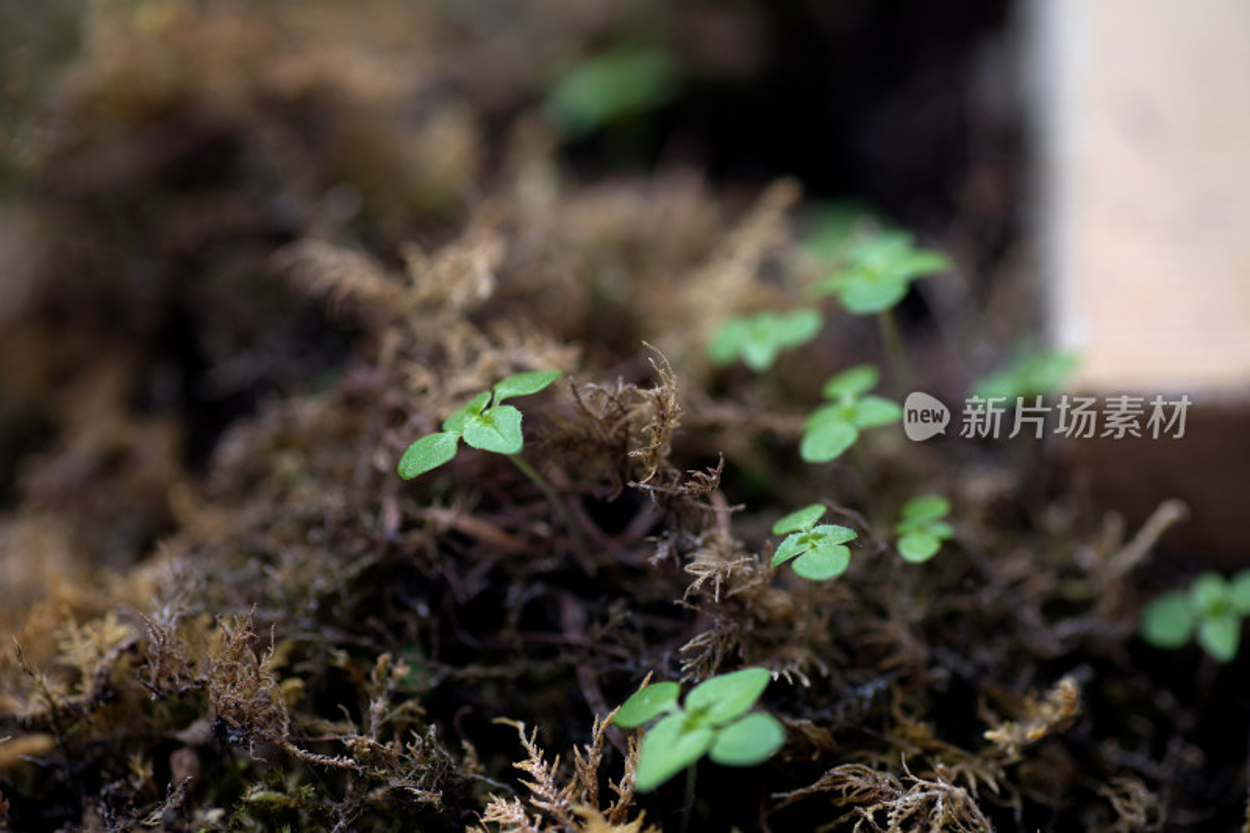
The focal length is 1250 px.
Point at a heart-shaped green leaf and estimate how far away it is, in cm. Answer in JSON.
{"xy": [727, 696], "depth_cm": 11.9}
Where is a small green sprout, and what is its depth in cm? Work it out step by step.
Location: (702, 725)
Opposite edges: (616, 724), (775, 718)
Span in the image = sqrt((775 - 616)**2 + (724 - 718)**2) = 159 px
Actual span ~ 1.5 cm
Depth = focal length * actual span / span in the image = 1250 * 1.5 / 159 = 11.8 cm
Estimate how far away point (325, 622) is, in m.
0.147
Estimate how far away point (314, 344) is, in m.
0.204
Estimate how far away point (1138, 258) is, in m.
0.182
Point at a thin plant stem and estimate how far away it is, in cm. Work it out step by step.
Location: (550, 499)
Opposite edges: (517, 455), (585, 552)
Span in the image = sqrt((585 - 517)**2 + (552 - 455)**2) = 118 px
Actual span ~ 1.3 cm
Depth = focal length * actual span / span in the image = 1250 * 1.3 / 118 = 13.8 cm
